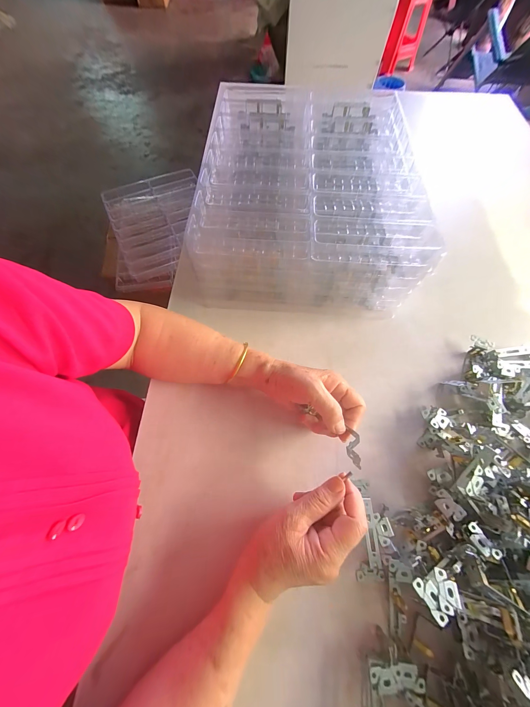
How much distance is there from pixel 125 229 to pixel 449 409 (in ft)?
3.352

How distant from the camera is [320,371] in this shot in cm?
31.2

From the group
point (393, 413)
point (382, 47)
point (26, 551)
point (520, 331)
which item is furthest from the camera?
point (382, 47)

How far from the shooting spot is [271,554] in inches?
9.10

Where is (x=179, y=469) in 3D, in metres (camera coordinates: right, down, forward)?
(-0.117, 0.158, 0.333)

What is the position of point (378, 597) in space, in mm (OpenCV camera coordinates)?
(132, 283, 284)

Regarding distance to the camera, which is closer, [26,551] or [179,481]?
[26,551]

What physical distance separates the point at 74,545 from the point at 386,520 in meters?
0.316

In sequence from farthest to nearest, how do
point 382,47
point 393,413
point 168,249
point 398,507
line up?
point 382,47 → point 168,249 → point 393,413 → point 398,507

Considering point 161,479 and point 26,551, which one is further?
point 161,479

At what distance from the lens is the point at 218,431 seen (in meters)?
0.352

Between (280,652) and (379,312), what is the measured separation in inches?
18.45

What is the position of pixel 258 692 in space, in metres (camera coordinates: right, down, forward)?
(-0.007, 0.343, 0.247)

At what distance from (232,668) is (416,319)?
19.91 inches

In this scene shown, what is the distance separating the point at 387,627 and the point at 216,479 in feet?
0.812

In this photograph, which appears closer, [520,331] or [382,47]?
[520,331]

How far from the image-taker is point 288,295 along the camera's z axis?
0.401 m

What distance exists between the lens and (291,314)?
43.3 cm

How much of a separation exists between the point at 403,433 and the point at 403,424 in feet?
0.041

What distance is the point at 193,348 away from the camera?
1.093 ft

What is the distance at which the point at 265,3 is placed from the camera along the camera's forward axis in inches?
59.63

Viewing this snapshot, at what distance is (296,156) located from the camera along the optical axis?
42.6cm

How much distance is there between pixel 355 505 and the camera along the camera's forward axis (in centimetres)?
24.3
